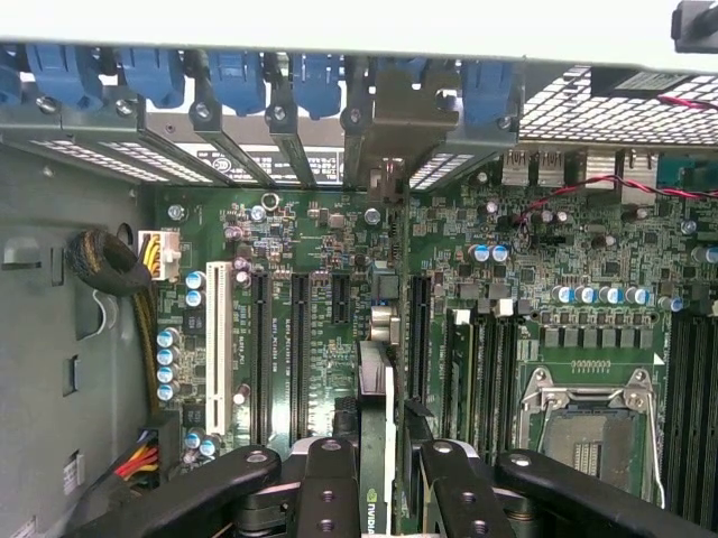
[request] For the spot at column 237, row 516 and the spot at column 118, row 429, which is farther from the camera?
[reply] spot at column 118, row 429
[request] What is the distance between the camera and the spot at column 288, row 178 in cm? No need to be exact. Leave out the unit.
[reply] 21
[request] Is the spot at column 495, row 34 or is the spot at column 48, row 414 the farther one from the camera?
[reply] spot at column 48, row 414
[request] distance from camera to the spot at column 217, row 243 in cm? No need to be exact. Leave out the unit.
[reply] 23
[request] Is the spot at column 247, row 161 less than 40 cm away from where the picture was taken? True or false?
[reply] True
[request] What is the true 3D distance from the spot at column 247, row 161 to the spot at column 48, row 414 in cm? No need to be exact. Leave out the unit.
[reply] 12
